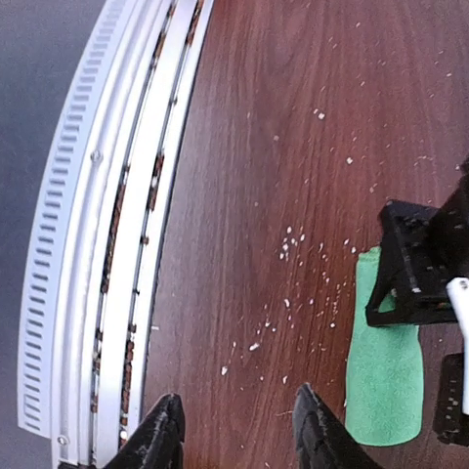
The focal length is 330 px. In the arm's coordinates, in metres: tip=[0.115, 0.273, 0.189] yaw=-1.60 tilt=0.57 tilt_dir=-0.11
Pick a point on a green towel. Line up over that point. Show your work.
Green towel: at (384, 363)
Going straight down, the gripper lands at: (228, 331)
Error right in the picture ≈ 0.115 m
Error up in the picture ≈ -0.025 m
Picture right, in the arm's axes = (cos(yaw), sin(yaw)) = (cos(-1.60), sin(-1.60)) = (-0.029, -1.000)
Picture up, in the arm's axes = (-sin(yaw), cos(yaw)) = (1.000, -0.029)
Move = error right · picture right + error up · picture up = 0.115 · (-0.029, -1.000) + (-0.025) · (1.000, -0.029) = (-0.028, -0.114) m
New position = tip + move = (0.115, 0.273) + (-0.028, -0.114) = (0.087, 0.159) m
Distance to move = √((-0.028)² + (-0.114)²) = 0.117 m
Lined up already (within 0.02 m)? 0.117 ≥ 0.02, so no
